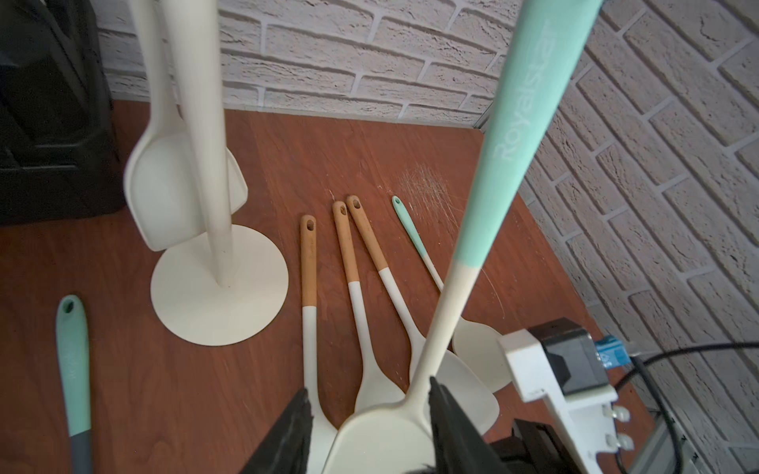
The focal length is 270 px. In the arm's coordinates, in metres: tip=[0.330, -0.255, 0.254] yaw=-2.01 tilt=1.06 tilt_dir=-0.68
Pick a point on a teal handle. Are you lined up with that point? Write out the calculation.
Teal handle: pixel (72, 343)
Spot straight below the gripper: (285, 409)
Error right in the image ≈ -0.196 m
Error up in the image ≈ 0.047 m
Image right, in the arm's axes = (cos(yaw), sin(yaw)) = (cos(-2.01), sin(-2.01)) = (-0.425, -0.905)
Image up, in the arm's axes = (-sin(yaw), cos(yaw)) = (0.905, -0.425)
Move = error right × image right + error up × image up = -0.196 × (-0.425, -0.905) + 0.047 × (0.905, -0.425) = (0.126, 0.157) m
Goal = tip + move = (0.330, -0.255) + (0.126, 0.157) = (0.456, -0.098) m
Length of the move = √(0.126² + 0.157²) = 0.201 m
Lined up (within 0.02 m)? 0.201 ≥ 0.02, so no
